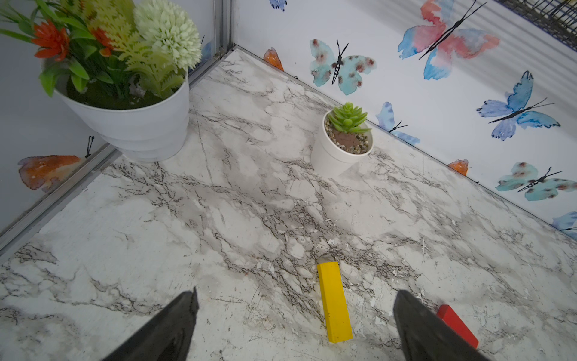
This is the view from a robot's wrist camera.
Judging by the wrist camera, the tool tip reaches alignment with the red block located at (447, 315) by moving down.
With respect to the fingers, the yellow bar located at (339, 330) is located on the right.
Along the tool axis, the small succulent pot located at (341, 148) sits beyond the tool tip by 249 mm.
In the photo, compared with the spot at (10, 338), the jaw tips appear higher.
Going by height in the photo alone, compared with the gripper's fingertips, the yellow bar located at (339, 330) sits lower.
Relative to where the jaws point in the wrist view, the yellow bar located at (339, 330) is 190 mm down.
